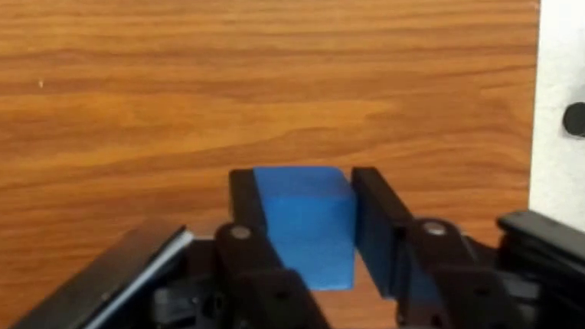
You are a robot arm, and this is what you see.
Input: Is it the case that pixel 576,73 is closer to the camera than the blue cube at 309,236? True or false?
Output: false
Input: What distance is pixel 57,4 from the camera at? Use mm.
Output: 246 mm
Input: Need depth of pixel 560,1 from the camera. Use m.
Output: 1.16 m
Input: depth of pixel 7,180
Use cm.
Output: 26 cm
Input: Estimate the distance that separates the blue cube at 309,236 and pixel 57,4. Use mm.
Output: 169 mm
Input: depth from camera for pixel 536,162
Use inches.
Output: 48 in
